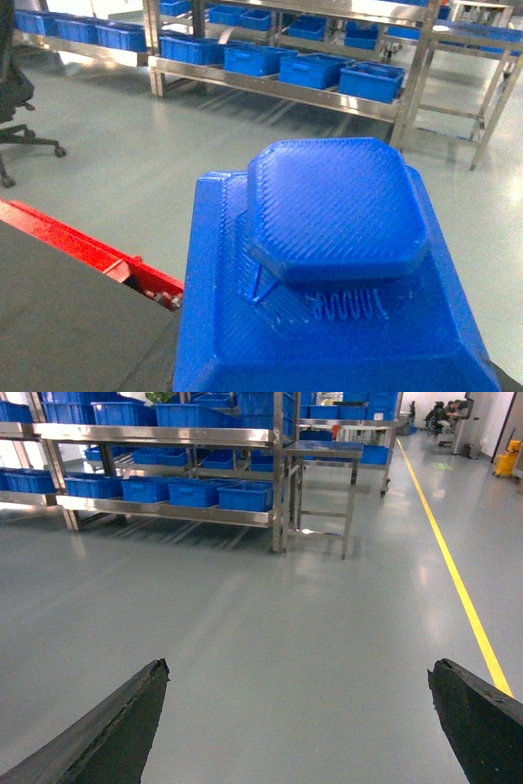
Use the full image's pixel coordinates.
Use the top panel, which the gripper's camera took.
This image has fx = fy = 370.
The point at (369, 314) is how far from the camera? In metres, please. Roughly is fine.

0.06 m

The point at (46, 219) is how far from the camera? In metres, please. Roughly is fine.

0.53 m

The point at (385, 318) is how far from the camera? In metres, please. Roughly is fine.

0.06 m

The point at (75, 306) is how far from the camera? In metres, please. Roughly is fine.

0.40 m

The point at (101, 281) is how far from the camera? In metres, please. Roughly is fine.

0.43 m

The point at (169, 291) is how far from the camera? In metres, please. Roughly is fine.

0.44 m

